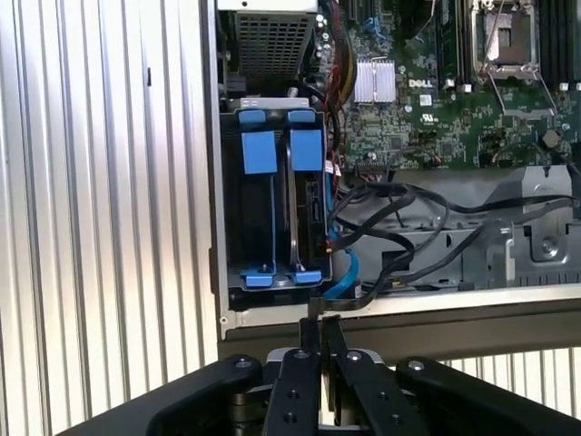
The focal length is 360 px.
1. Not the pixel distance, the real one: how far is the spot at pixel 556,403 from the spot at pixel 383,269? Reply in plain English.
About 0.354 m.
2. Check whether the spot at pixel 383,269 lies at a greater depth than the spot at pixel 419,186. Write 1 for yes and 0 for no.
0
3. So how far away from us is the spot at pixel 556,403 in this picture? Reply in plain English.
Somewhere near 0.433 m.
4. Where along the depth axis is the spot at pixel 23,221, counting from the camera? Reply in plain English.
Somewhere near 0.357 m.
